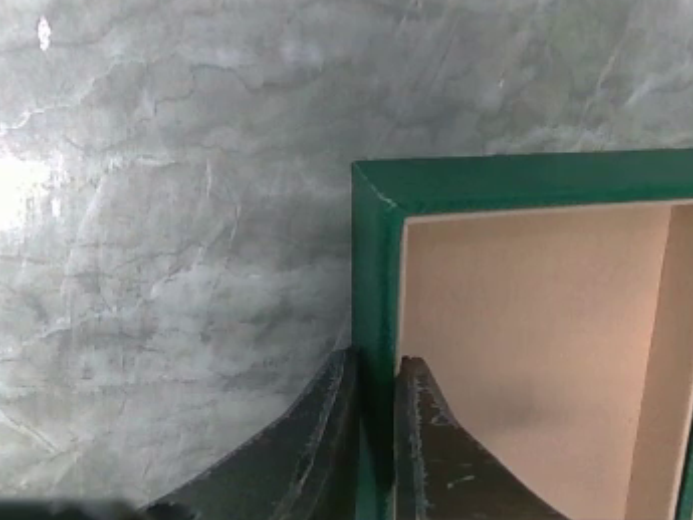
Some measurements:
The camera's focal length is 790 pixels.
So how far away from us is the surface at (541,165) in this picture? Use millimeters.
Close to 140 mm.

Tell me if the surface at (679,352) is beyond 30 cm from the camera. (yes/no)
No.

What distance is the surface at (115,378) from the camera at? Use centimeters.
Roughly 14.6 cm from the viewpoint.

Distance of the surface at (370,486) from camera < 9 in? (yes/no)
Yes.

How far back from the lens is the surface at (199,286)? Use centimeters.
About 14.3 cm.

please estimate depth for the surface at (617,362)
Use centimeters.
Close to 16.0 cm.

